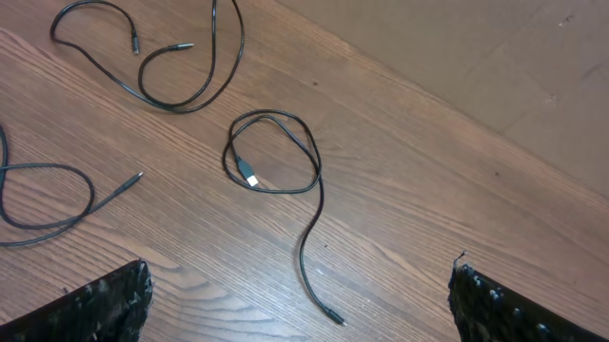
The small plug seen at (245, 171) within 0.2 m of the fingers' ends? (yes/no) no
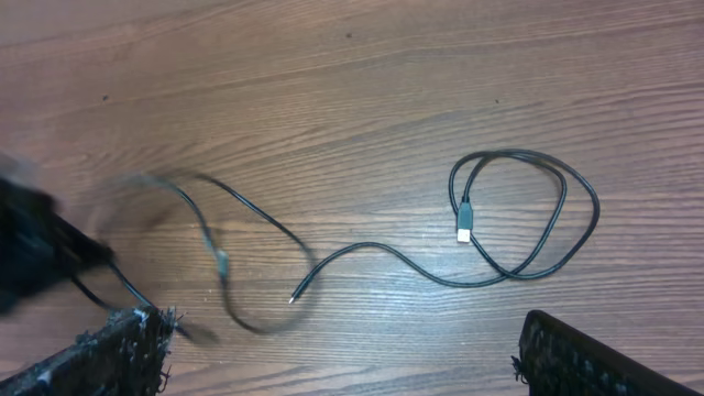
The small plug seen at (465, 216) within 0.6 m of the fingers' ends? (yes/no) yes
